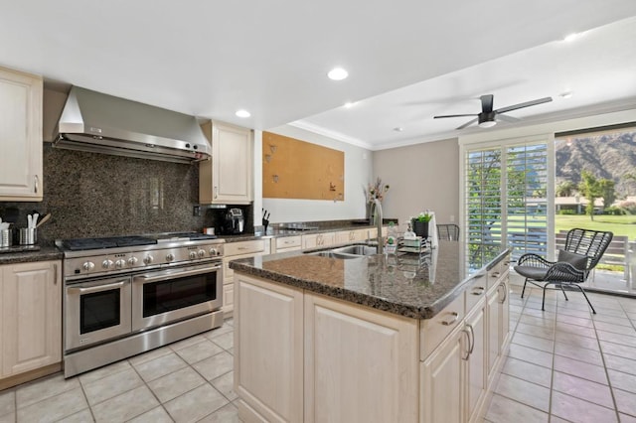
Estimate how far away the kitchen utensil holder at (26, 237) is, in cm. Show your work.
Endpoints: (18, 236), (37, 236)
True size ≈ 15.1 cm
Apparent size = 37 - 18 = 19 px
Focal length ≈ 290 px
Distance = focal length · true size / apparent size = 290 · 15.1 / 19 = 230.5 cm
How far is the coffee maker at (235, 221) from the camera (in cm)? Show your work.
Endpoints: (233, 207), (233, 235)
True size ≈ 34.8 cm
Apparent size = 235 - 207 = 28 px
Distance = focal length · true size / apparent size = 290 · 34.8 / 28 = 360.4 cm
